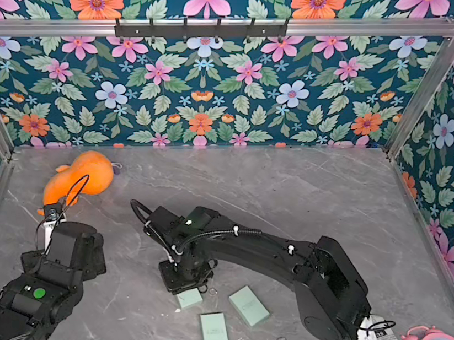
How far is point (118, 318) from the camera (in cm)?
90.5
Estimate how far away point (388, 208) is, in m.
1.087
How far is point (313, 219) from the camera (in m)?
1.083
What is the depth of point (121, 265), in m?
0.985
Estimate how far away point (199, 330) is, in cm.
87.5
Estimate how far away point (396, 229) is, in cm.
105.1
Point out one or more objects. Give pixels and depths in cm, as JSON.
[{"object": "mint green box lid", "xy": [214, 334], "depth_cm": 85.6}]
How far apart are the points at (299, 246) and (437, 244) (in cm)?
72.2
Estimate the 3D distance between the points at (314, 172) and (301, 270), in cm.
68.1
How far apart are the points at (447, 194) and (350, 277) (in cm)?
65.2
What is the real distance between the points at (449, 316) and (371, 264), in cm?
18.7
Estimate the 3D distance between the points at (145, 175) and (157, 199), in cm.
8.0
